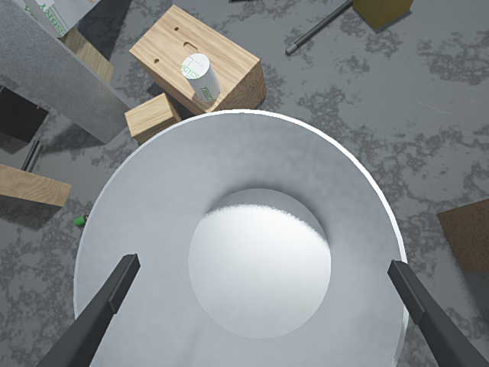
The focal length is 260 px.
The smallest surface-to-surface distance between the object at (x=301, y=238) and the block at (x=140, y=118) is 9.2 centimetres.
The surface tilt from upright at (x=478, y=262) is 0°.
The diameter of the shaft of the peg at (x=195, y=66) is 2.6 centimetres.
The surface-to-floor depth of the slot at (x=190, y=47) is 0.3 centimetres.
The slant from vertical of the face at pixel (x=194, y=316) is 22°.
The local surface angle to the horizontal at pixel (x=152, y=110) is 0°.
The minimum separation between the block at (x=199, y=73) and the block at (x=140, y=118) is 0.7 centimetres.
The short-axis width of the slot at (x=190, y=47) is 0.7 centimetres.
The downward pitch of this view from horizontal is 71°.
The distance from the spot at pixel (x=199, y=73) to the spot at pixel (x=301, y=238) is 17.9 centimetres.
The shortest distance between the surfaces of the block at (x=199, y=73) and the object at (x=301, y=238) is 4.9 centimetres.
